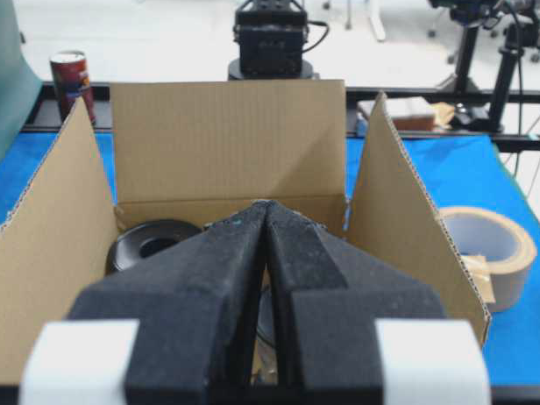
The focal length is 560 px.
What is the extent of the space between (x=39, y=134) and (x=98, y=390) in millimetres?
794

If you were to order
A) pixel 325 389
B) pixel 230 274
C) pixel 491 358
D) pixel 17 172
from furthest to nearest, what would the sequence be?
pixel 17 172, pixel 491 358, pixel 230 274, pixel 325 389

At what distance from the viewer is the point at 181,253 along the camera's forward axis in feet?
0.324

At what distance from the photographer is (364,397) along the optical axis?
6.2 centimetres

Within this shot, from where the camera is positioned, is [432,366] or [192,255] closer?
[432,366]

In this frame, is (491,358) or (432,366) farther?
(491,358)

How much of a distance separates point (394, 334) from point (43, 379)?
41 mm

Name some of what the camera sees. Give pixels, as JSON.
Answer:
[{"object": "box", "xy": [229, 138]}, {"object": "red can", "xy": [72, 76]}]

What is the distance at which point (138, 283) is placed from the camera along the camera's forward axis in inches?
3.14

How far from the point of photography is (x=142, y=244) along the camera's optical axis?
50.2 cm

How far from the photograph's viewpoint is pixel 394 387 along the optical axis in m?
0.063

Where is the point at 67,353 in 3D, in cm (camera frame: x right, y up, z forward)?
(-2.4, -1.8, 6.5)

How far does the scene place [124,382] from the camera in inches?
2.43

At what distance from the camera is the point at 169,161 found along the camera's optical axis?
506 millimetres

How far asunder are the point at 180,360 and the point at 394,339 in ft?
0.084

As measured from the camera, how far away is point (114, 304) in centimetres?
7.3

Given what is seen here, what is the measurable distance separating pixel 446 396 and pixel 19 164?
74.2cm

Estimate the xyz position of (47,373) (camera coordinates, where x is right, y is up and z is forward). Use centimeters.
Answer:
(-2.5, -1.9, 6.3)
